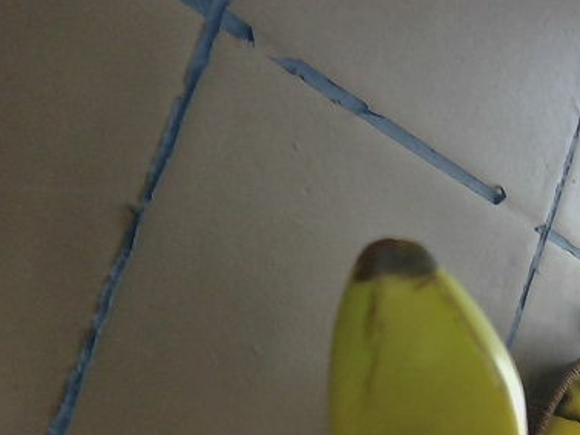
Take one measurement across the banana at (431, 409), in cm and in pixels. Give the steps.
Physical size ≈ 6.1 cm
Edges: (329, 415), (524, 404)
Apparent size = sqrt((524 - 329)^2 + (415 - 404)^2) = 195 px
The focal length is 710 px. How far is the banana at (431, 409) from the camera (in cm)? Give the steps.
Depth = focal length * physical size / apparent size = 710 * 6.1 / 195 = 22.2 cm
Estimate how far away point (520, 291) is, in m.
0.65
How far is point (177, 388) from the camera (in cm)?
39.7
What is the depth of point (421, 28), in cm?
48.8
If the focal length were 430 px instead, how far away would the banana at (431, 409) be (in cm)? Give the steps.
Depth = focal length * physical size / apparent size = 430 * 6.1 / 195 = 13.5 cm
